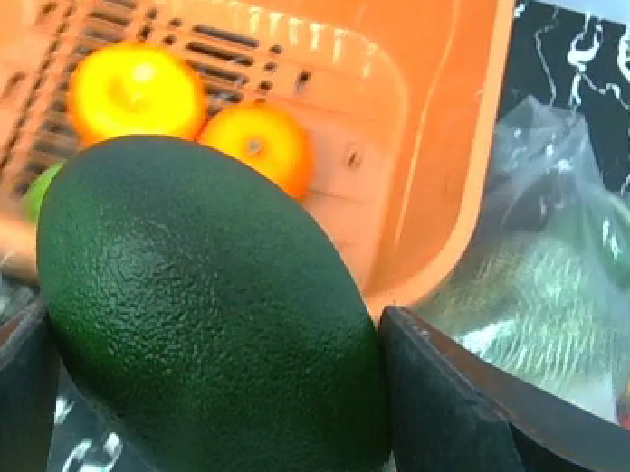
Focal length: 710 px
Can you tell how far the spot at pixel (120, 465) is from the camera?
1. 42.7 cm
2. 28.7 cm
1
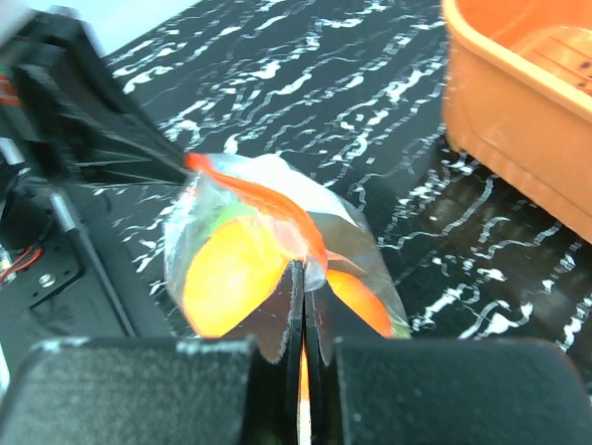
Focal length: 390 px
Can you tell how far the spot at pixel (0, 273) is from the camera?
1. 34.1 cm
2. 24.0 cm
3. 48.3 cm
3
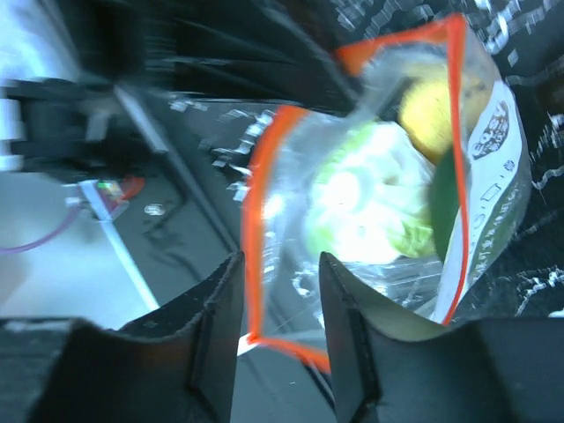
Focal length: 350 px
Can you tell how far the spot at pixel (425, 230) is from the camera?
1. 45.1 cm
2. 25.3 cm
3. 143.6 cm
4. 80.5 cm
2
